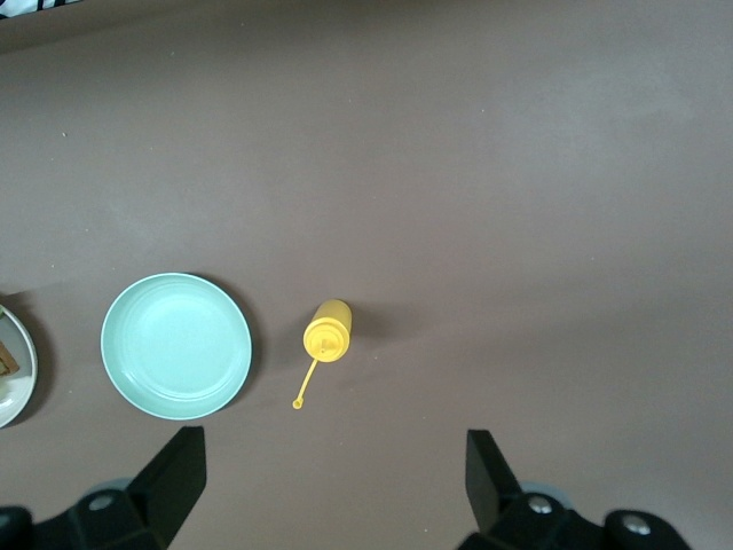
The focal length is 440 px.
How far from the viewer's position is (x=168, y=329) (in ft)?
1.953

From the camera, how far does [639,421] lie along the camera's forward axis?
2.023 feet

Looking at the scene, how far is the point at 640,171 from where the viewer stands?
57.9 centimetres

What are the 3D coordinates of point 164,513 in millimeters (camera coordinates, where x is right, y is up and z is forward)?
(-56, -64, 119)

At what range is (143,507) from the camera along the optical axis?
11.2 cm

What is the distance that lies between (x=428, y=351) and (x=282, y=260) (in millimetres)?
233

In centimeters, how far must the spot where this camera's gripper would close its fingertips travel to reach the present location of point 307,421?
48.1

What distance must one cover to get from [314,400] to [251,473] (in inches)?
5.60

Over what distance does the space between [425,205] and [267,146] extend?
0.220 metres

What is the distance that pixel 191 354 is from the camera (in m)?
0.599

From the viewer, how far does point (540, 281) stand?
595 millimetres

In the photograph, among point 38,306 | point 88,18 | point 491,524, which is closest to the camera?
point 491,524

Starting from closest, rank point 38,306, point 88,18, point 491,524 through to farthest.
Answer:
point 491,524, point 88,18, point 38,306

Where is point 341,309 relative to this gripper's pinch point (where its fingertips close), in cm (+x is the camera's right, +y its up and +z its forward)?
(-2.3, 1.9, 38.1)

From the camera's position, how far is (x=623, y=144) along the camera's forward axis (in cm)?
57.5

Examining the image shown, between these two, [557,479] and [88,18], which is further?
[557,479]

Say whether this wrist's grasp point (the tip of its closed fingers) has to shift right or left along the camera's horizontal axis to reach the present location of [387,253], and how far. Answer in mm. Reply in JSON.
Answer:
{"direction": "right", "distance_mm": 35}

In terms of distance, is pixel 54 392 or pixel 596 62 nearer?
pixel 596 62

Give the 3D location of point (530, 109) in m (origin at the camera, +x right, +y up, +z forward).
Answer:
(0.209, 0.216, 0.570)

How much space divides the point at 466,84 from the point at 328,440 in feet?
1.685

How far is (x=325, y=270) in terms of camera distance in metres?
0.594

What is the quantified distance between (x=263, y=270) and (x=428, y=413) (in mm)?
299

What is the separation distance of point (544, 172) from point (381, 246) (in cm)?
23.4

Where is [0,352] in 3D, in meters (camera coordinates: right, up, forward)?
(-0.494, -0.101, 0.589)

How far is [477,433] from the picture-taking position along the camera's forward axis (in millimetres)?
144

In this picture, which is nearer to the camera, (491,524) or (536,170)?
(491,524)

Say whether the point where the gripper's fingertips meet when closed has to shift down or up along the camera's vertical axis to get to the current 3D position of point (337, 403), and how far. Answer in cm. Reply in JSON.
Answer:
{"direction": "down", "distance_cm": 11.7}
